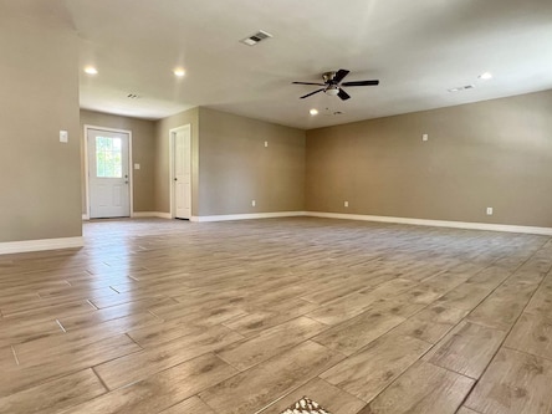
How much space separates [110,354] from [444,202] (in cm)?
695

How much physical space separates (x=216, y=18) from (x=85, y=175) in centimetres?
522

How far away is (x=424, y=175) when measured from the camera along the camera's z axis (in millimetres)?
7105

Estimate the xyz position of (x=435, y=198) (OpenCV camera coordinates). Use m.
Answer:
(3.29, -0.17, 6.98)

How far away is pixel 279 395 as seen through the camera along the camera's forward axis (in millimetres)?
1109

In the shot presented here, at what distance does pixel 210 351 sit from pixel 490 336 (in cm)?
137

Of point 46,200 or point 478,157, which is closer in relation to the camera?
point 46,200

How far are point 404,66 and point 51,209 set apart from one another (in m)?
4.82

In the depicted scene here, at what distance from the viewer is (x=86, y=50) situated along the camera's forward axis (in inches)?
157

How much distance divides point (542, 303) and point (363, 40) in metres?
3.11

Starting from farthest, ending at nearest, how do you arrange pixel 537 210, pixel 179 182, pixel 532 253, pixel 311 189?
pixel 311 189 → pixel 179 182 → pixel 537 210 → pixel 532 253

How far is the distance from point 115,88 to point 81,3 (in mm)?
2698

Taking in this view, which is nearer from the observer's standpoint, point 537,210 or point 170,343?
point 170,343

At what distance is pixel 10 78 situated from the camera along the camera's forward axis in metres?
3.21

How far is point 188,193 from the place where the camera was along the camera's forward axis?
719cm

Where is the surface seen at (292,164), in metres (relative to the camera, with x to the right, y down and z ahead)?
(0.42, -1.13, 8.93)

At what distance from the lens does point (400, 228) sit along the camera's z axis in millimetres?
6465

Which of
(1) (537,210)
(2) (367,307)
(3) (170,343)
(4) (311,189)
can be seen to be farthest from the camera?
(4) (311,189)

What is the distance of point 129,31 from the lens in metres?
3.53

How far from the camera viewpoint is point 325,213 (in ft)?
29.3

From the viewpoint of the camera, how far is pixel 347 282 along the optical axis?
254 centimetres

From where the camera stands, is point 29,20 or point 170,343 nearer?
point 170,343

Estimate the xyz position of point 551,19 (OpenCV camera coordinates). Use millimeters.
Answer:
(2698, -1841, 3431)
